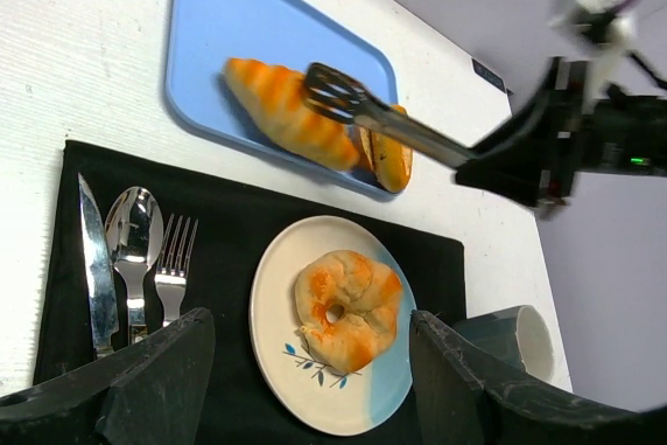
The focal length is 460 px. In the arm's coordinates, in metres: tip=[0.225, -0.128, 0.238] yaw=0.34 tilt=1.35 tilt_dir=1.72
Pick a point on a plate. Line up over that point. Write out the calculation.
Plate: at (341, 404)
Where the gripper would land: (104, 389)
Error right in the picture ≈ 0.203 m
Error up in the picture ≈ 0.005 m, ignoring height (the point only appears below the landing spot because of the viewpoint)
Picture right, in the arm's axes = (cos(yaw), sin(yaw)) = (cos(0.34), sin(0.34)) = (0.943, 0.333)
Picture up, in the arm's axes = (-sin(yaw), cos(yaw)) = (-0.333, 0.943)
Move = error right · picture right + error up · picture up = 0.203 · (0.943, 0.333) + 0.005 · (-0.333, 0.943) = (0.190, 0.072) m
Goal = tip + move = (0.225, -0.128) + (0.190, 0.072) = (0.415, -0.056) m
Distance to move = √(0.190² + 0.072²) = 0.203 m
Lined up to begin with (within 0.02 m)? 0.203 ≥ 0.02, so no
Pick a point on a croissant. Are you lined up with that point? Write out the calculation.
Croissant: at (268, 91)
Where the gripper would land: (104, 389)
Error right in the picture ≈ 0.076 m
Error up in the picture ≈ 0.262 m
Picture right, in the arm's axes = (cos(yaw), sin(yaw)) = (cos(0.34), sin(0.34)) = (0.943, 0.333)
Picture up, in the arm's axes = (-sin(yaw), cos(yaw)) = (-0.333, 0.943)
Move = error right · picture right + error up · picture up = 0.076 · (0.943, 0.333) + 0.262 · (-0.333, 0.943) = (-0.016, 0.272) m
Goal = tip + move = (0.225, -0.128) + (-0.016, 0.272) = (0.209, 0.144) m
Distance to move = √((-0.016)² + 0.272²) = 0.272 m
Lined up (within 0.02 m)? 0.272 ≥ 0.02, so no
